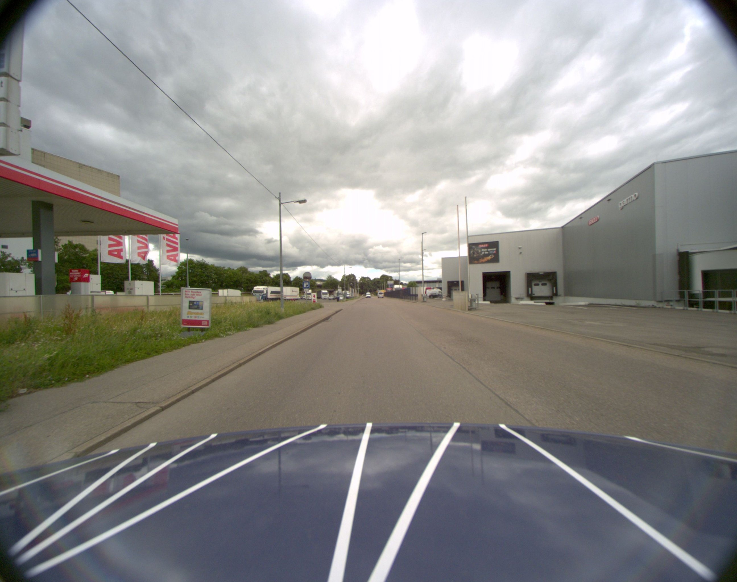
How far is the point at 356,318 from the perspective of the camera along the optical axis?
17.0 m

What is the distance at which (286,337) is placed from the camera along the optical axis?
958cm

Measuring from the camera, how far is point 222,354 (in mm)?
6939

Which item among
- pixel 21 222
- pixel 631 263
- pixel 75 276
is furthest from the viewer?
pixel 631 263

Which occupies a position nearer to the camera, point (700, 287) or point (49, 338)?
point (49, 338)

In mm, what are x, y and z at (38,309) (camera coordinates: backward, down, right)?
(-8548, 526, -10942)

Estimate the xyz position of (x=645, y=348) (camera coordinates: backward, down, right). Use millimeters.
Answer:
(-6435, 1359, 6850)

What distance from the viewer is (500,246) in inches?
1425

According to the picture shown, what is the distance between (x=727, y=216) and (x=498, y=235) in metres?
21.2

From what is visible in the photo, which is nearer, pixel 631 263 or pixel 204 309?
pixel 204 309

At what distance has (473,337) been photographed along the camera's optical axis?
8.99 metres

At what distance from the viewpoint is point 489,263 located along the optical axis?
36.8 metres

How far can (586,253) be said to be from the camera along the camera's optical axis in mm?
27219

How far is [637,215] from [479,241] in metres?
18.9

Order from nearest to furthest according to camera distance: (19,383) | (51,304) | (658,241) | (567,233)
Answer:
1. (19,383)
2. (51,304)
3. (658,241)
4. (567,233)

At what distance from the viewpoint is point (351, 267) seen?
2313 inches

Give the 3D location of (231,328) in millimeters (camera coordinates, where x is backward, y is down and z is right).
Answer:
(-9967, 1337, -5344)

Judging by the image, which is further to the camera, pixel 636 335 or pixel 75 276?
pixel 75 276

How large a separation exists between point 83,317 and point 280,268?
31.3ft

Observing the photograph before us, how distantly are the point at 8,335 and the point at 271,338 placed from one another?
6068 millimetres

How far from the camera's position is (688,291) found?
53.1ft

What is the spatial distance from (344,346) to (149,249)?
33.4 meters

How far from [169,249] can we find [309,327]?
92.3ft
